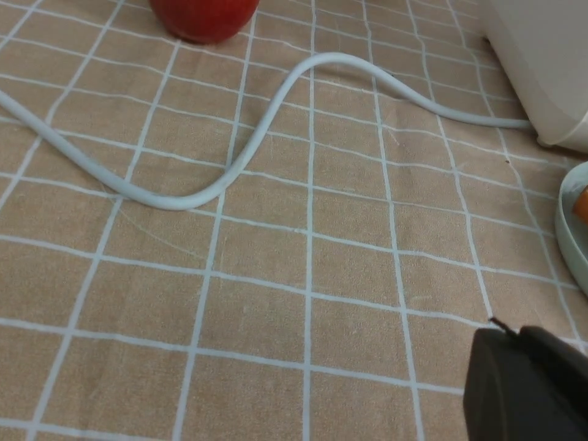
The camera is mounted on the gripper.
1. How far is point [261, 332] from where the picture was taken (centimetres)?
23.0 cm
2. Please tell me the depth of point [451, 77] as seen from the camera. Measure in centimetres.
44.6 cm
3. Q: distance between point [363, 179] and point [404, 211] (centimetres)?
3.0 cm
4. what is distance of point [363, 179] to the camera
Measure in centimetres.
32.6 cm
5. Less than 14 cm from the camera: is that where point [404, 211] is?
no
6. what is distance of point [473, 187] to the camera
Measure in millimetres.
353 mm
